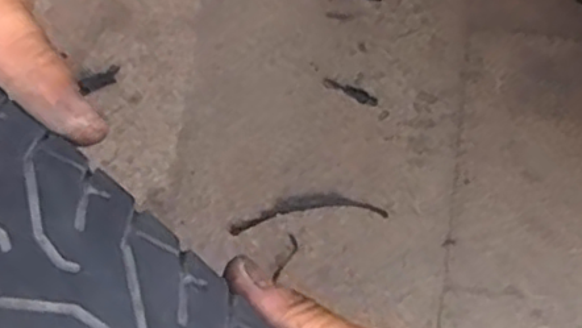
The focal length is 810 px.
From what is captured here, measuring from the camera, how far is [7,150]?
232mm

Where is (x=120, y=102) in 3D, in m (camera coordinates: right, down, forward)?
(-0.127, -0.046, 0.602)

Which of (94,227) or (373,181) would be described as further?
(373,181)

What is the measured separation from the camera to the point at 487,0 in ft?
2.08

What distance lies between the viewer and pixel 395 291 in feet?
1.92

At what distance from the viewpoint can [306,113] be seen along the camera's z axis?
609mm

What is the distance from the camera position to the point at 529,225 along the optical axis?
1.962ft

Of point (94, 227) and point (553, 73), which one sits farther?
point (553, 73)

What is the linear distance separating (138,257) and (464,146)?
42.1 cm

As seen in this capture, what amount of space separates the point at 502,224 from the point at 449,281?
5.7 centimetres

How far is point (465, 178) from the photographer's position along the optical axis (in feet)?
1.98

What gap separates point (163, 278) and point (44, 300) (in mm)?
33

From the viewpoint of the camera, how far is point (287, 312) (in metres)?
0.25

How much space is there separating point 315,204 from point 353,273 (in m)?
0.06

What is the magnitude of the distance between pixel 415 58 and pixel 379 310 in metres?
0.19

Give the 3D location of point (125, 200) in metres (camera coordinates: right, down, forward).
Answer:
(-0.048, 0.011, 0.235)

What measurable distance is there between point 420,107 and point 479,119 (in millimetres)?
44

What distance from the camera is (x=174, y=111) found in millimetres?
603

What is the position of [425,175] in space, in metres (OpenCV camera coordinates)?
(0.099, 0.009, 0.604)

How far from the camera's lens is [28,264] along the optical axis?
21.7cm

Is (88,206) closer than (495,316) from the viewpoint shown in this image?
Yes
